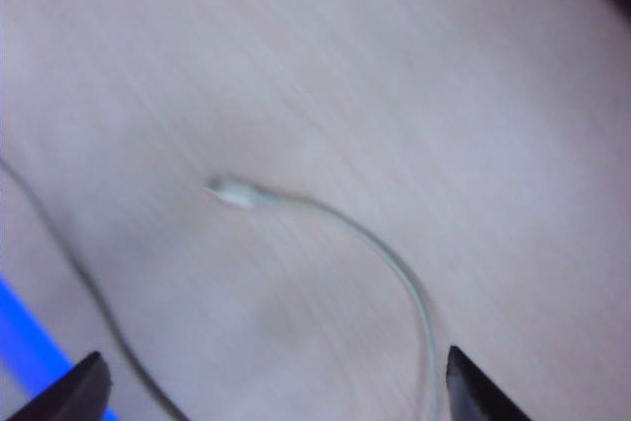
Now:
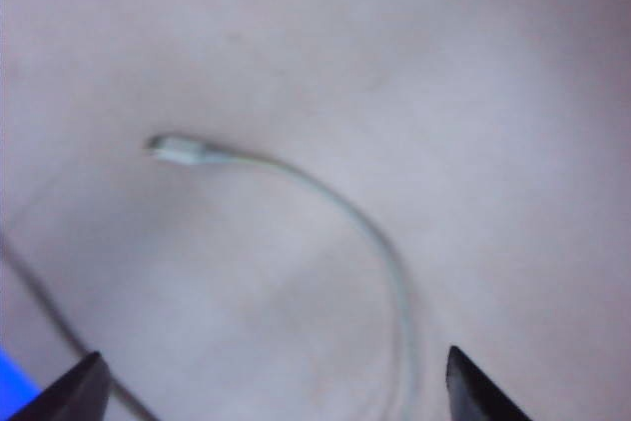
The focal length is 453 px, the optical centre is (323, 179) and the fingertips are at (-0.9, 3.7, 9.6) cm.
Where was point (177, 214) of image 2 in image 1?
[228, 244]
